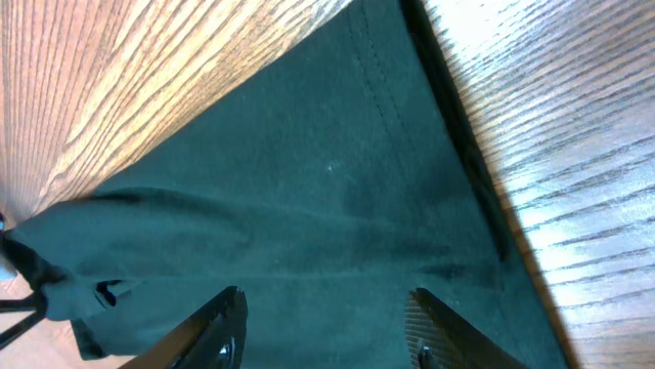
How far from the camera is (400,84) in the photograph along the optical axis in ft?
0.418

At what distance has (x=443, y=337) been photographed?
67 mm

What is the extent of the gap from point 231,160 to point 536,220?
147 millimetres

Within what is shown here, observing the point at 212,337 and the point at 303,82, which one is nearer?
the point at 212,337

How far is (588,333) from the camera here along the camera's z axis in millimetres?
143

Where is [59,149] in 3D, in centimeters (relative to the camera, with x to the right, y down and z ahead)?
(-24.9, -3.2, 30.9)

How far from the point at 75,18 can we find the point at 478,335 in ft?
0.915

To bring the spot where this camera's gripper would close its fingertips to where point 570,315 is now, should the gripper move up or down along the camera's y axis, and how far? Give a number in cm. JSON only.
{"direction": "down", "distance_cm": 2.3}

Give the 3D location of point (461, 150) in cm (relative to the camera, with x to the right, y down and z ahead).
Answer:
(5.4, -1.3, 13.1)

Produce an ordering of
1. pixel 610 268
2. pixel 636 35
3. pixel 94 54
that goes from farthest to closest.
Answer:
1. pixel 94 54
2. pixel 610 268
3. pixel 636 35

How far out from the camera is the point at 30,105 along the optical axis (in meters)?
0.297

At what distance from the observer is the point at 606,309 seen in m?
0.135

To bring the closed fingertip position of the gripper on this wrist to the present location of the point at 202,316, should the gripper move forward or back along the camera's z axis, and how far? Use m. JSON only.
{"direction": "back", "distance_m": 0.022}

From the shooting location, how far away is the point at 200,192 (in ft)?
0.662

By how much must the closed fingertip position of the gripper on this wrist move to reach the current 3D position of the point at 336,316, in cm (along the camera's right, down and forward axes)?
(0.7, 4.9, 11.4)

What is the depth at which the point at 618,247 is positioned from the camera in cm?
12.3

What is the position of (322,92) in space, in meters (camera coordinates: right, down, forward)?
(-0.001, -0.039, 0.142)

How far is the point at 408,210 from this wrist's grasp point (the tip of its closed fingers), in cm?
6.9

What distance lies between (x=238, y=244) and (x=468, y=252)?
136mm

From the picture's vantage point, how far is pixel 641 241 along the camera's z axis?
119 mm

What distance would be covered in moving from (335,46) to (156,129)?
0.152 m

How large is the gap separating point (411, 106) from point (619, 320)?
0.122 meters

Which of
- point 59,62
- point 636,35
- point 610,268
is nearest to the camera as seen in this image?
point 636,35

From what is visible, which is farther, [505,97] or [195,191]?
[195,191]

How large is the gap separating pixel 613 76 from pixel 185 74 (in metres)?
0.192

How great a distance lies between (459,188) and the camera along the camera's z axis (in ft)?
0.446

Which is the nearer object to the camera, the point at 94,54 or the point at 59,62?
the point at 94,54
